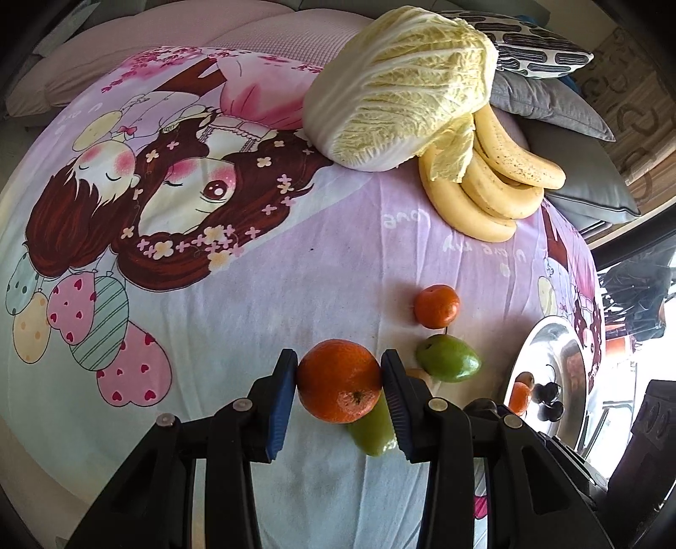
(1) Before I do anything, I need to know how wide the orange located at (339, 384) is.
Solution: 37 mm.
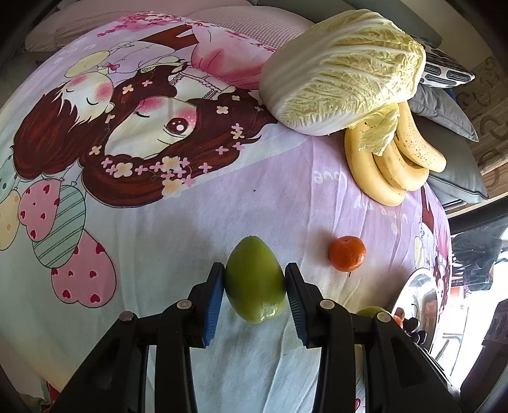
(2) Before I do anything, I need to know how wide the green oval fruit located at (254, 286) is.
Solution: 35 mm.
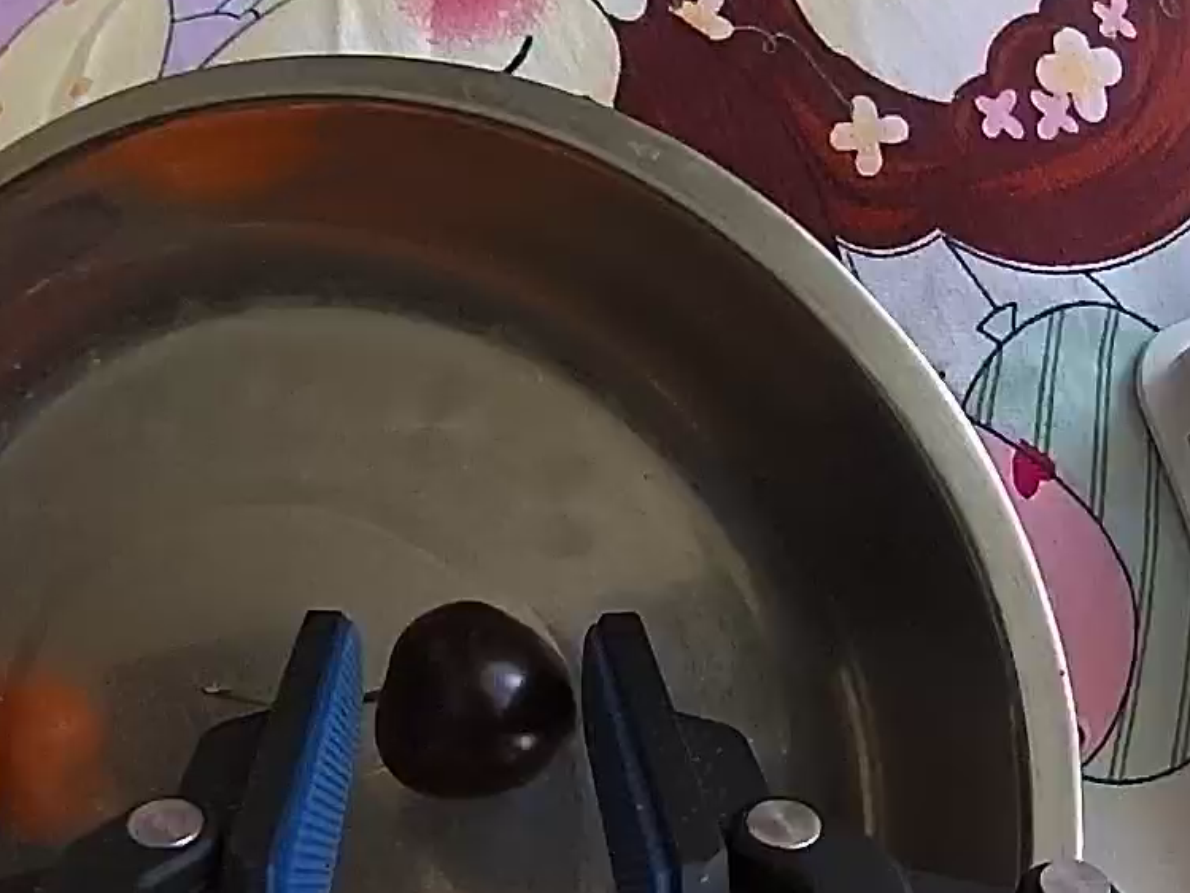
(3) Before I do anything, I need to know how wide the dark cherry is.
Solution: 26 mm.
